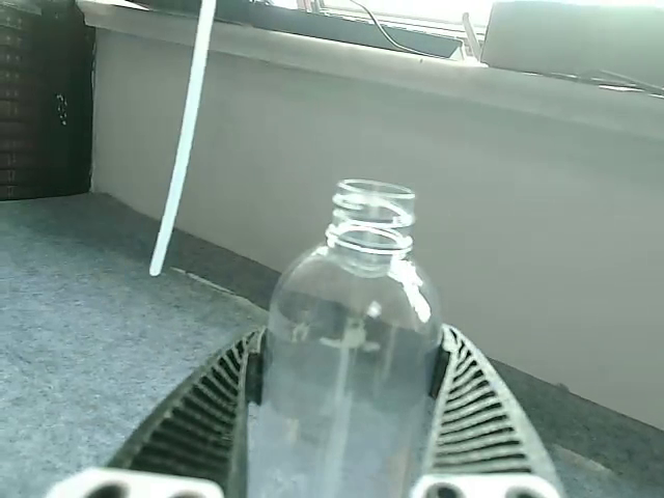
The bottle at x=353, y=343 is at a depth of eleven centimetres.
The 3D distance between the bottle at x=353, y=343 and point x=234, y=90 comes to fifty-three centimetres.
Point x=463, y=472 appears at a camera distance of eight centimetres.
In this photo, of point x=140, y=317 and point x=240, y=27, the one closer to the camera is point x=140, y=317.
